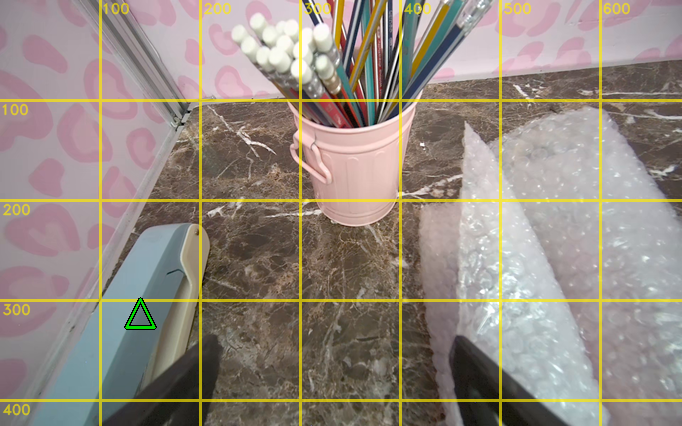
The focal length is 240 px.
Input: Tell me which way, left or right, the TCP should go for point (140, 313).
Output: left
